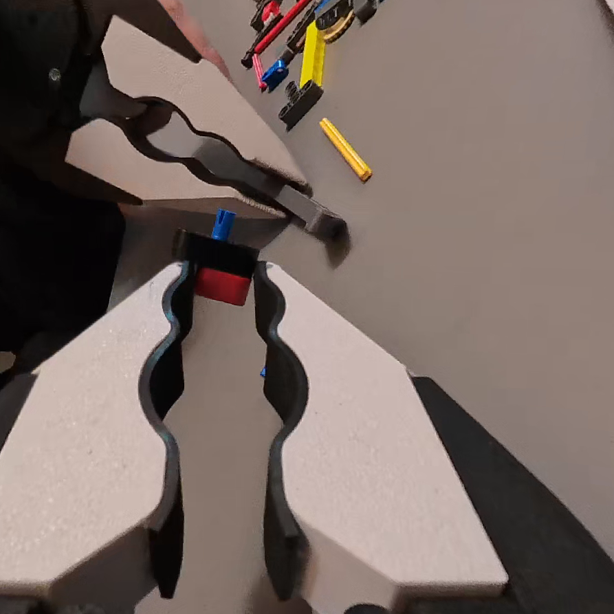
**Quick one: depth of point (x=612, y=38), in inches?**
6.5 in

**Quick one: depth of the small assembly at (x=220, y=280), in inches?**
5.8 in

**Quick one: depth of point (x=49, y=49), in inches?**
8.5 in

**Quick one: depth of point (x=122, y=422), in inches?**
3.2 in

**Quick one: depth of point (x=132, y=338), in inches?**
3.9 in

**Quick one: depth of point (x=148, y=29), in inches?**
8.4 in

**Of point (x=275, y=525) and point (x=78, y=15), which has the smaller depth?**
Point (x=275, y=525)

